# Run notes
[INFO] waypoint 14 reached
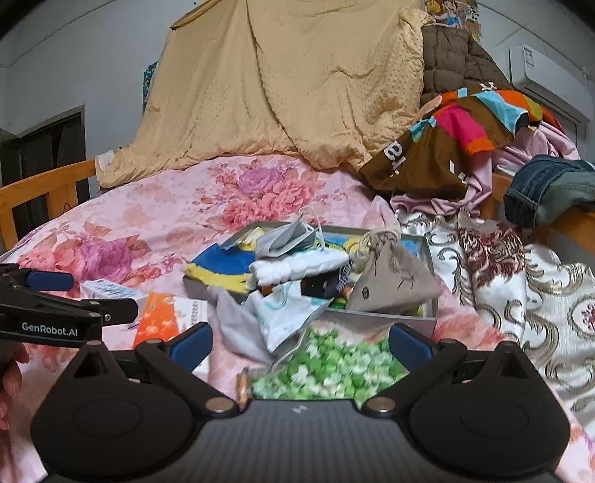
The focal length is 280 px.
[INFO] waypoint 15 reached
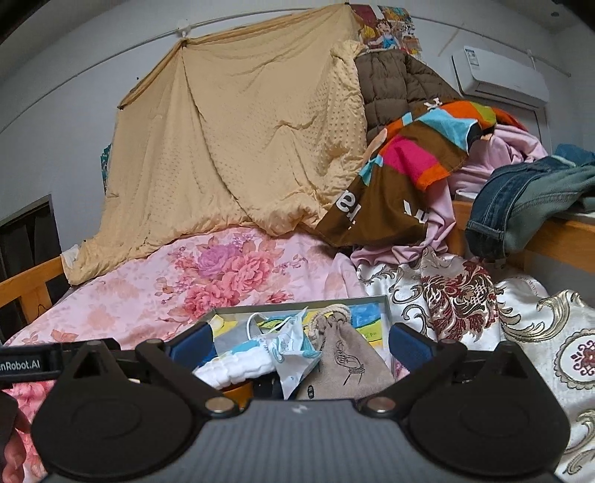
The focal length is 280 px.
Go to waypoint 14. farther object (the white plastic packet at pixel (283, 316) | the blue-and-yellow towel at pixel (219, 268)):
The blue-and-yellow towel.
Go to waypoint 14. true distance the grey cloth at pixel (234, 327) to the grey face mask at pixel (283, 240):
5.4 in.
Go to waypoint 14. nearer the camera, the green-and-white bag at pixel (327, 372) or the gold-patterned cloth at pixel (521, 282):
The green-and-white bag.
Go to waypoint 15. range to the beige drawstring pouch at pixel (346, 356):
11.1 in.
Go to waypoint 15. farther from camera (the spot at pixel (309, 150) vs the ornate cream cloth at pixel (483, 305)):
The spot at pixel (309, 150).
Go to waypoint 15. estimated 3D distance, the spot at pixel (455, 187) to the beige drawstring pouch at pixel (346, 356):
17.1 in.
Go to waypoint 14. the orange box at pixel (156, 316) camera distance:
10.5 in.
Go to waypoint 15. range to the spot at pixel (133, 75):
40.7 in.
